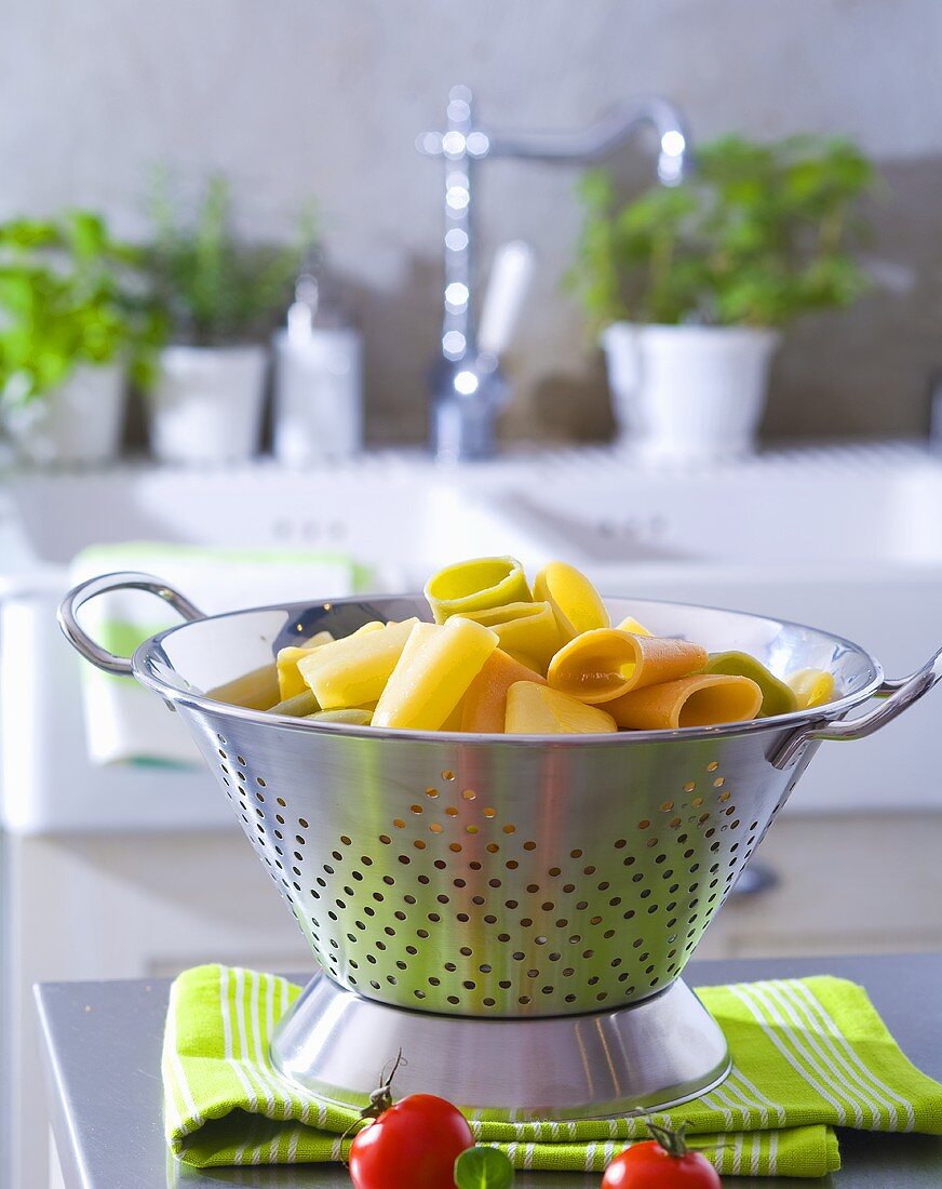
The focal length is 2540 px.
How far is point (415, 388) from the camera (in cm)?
201.4
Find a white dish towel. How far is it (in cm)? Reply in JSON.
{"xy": [147, 616], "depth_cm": 131.3}
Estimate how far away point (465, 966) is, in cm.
78.7
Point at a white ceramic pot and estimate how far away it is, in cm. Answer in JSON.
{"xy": [688, 389], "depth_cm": 191.1}
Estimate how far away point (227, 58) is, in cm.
190.6
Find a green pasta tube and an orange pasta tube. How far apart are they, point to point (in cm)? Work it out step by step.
Green pasta tube: pixel (476, 586), depth: about 85.8 cm
Orange pasta tube: pixel (619, 664), depth: about 79.3 cm
Offset in the image plane: about 5.0 cm
Depth offset = 85.8 - 79.3 = 6.5 cm
Straight-line distance = sqrt(offset in the image plane^2 + depth offset^2) = sqrt(5.0^2 + 6.5^2) = 8.2 cm
